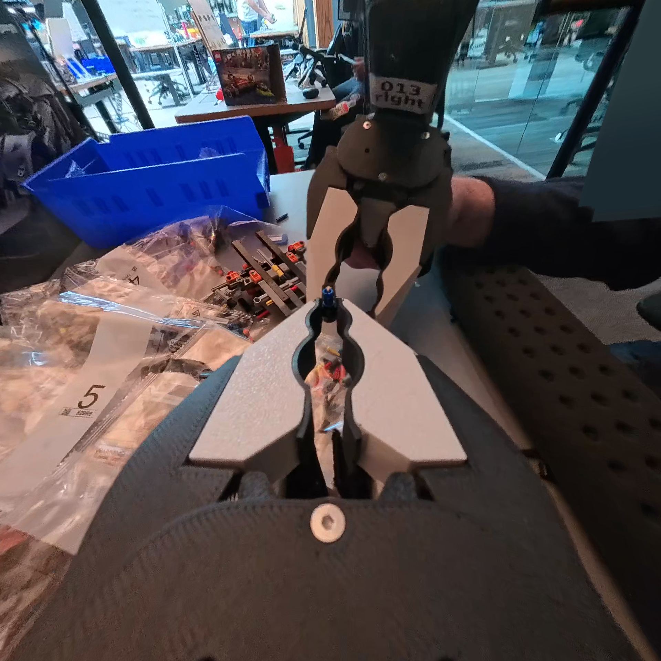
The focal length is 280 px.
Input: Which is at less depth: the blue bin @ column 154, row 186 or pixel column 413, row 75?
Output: pixel column 413, row 75
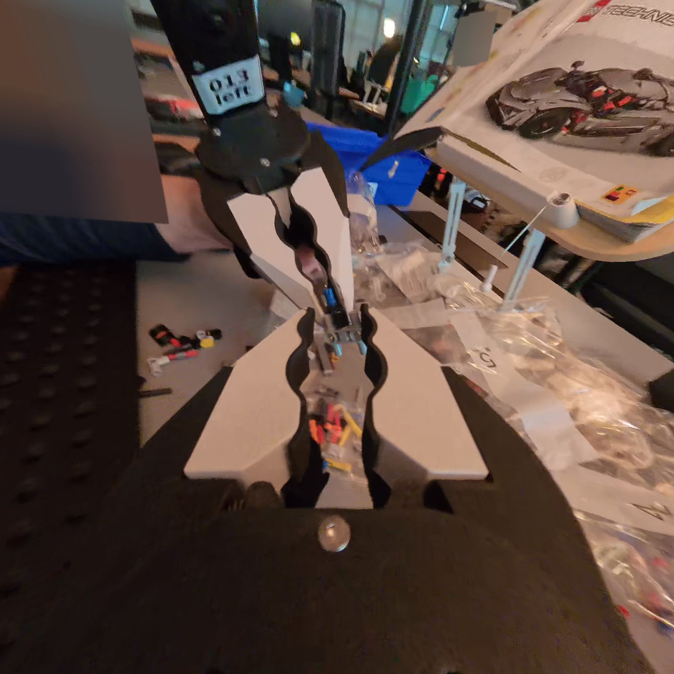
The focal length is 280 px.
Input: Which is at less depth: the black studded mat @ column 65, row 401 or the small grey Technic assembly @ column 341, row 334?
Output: small grey Technic assembly
